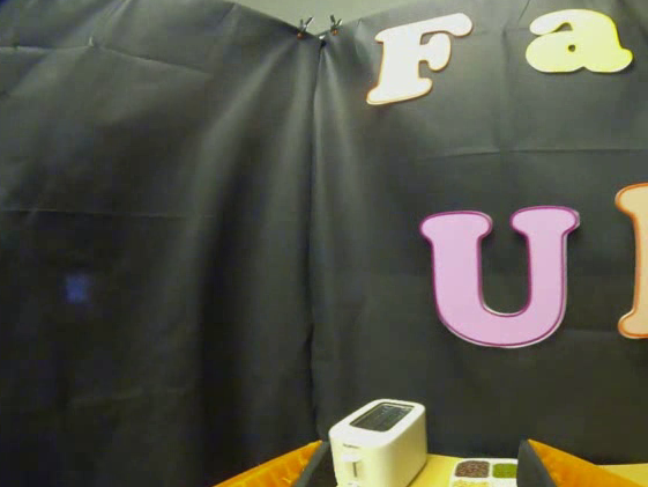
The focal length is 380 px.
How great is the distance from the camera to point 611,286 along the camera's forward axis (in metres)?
0.48

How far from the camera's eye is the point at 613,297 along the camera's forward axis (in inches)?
18.71

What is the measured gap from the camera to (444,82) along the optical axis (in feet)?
2.51

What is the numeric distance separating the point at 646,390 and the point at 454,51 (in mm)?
945

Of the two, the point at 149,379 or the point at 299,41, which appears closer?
the point at 149,379

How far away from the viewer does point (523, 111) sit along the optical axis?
2.098ft

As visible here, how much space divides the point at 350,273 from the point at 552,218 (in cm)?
43.9

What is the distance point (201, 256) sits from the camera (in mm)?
683

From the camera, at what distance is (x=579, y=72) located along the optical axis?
583 mm

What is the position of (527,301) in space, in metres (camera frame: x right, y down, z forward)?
(0.354, 0.112, 0.570)

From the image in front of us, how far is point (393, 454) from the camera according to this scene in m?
0.49

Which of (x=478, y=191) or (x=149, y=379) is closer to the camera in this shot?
(x=149, y=379)

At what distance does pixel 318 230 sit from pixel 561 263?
0.54 meters

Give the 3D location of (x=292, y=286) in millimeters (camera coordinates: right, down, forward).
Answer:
(-74, 109, 851)

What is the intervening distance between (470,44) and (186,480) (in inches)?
48.91

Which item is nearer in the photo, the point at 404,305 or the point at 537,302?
the point at 537,302

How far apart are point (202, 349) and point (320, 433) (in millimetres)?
385

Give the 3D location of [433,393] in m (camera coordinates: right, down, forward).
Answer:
(0.202, 0.332, 0.640)

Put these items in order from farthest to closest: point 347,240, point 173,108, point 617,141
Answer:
point 347,240
point 173,108
point 617,141

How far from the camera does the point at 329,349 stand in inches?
31.68

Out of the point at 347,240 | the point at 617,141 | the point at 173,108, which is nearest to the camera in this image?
the point at 617,141

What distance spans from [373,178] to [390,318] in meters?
0.35

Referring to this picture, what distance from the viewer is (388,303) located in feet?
2.42
